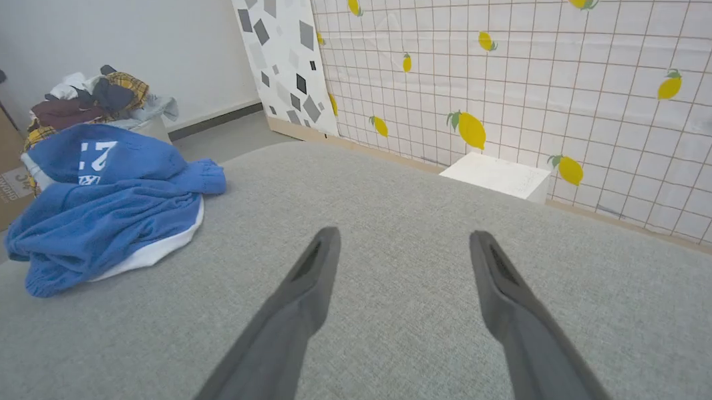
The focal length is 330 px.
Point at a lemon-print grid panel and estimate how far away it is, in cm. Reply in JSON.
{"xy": [567, 81], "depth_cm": 65.4}
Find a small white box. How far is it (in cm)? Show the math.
Position in the image: (499, 172)
Edges: (452, 164), (547, 188)
Apparent size = √((547 - 452)² + (188 - 164)²) = 98 px
Actual size ≈ 23.0 cm
Distance from the camera = focal length · actual size / apparent size = 330 · 23.0 / 98 = 77.4 cm
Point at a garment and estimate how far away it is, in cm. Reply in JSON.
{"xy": [106, 202], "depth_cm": 26.3}
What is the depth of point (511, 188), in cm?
72.2
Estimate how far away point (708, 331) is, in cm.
17.5
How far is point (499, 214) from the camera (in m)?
0.289
